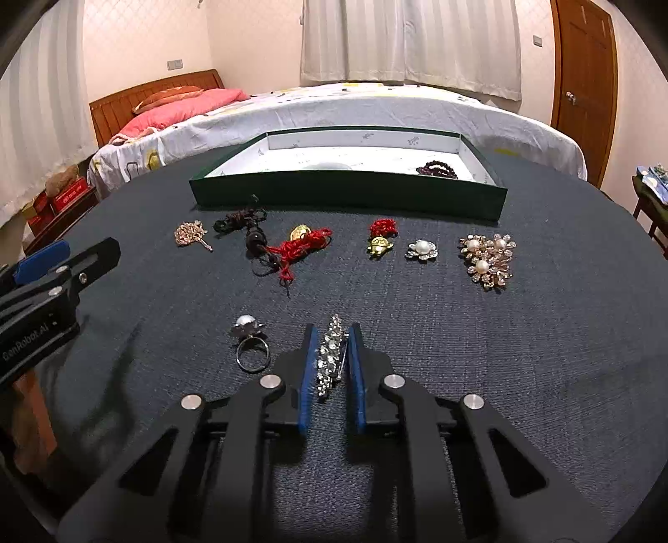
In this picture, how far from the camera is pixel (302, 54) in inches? Approx. 57.1 inches
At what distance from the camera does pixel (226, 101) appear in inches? Approx. 49.4 inches
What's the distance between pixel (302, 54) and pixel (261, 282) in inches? Approx. 83.0 inches
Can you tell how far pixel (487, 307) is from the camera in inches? Approx. 5.3 inches
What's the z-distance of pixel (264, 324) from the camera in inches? Approx. 5.1 inches
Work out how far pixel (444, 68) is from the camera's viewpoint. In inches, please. Approx. 49.0 inches
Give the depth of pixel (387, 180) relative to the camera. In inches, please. Approx. 7.9 inches
